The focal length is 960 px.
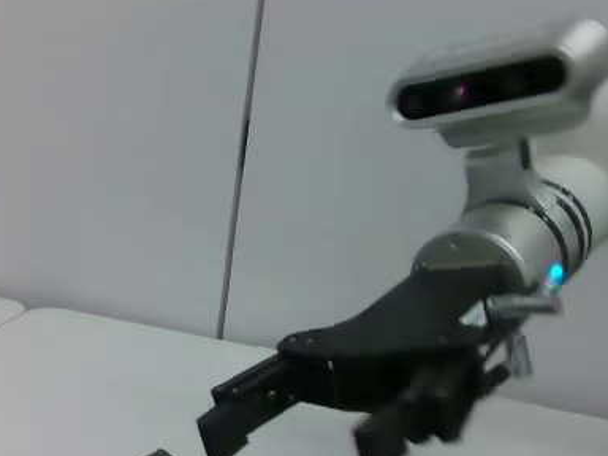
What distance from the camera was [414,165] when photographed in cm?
84.6

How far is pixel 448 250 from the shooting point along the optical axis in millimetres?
508

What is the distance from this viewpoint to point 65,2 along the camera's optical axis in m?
0.864

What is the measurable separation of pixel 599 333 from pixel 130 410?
0.410 meters

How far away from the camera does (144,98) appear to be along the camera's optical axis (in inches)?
34.25

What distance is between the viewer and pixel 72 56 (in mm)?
873

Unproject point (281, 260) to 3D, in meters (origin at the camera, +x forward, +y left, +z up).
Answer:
(0.877, 0.021, -0.029)

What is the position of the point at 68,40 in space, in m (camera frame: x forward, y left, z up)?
(0.870, 0.212, 0.169)

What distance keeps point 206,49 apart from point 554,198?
1.365 ft

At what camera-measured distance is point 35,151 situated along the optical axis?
0.895m

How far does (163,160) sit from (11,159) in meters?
0.150

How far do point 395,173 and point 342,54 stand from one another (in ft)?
0.363

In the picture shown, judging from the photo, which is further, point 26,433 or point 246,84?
point 246,84

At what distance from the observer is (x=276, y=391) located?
445 mm

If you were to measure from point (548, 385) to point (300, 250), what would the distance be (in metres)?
0.246

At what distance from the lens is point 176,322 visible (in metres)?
0.903

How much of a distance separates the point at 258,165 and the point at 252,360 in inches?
6.85

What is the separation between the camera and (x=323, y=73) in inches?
33.18

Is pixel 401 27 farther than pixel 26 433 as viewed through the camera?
Yes

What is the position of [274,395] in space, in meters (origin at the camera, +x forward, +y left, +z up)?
(0.445, 0.013, -0.078)
